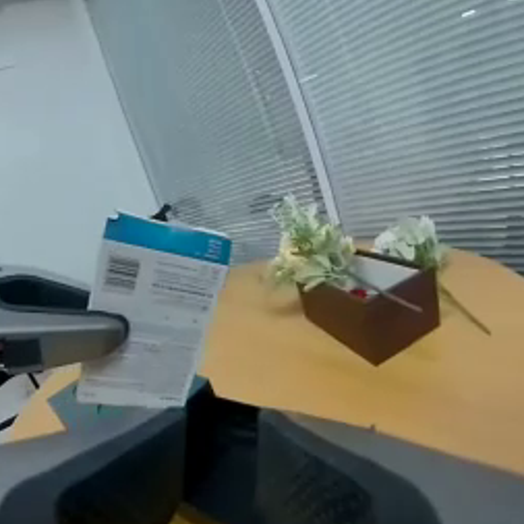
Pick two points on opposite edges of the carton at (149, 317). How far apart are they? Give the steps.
True size ~ 8.3 cm
Edge pixels: (90, 305), (208, 329)
Size in the image = sqrt((208 - 90)**2 + (329 - 305)**2) = 120 px
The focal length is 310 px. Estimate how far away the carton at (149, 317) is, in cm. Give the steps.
Distance = focal length * true size / size in the image = 310 * 8.3 / 120 = 21.4 cm
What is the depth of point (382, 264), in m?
0.445
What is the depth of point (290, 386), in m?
0.403
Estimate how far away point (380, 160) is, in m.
0.733
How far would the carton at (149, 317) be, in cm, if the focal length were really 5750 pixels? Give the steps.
Distance = focal length * true size / size in the image = 5750 * 8.3 / 120 = 397.7 cm
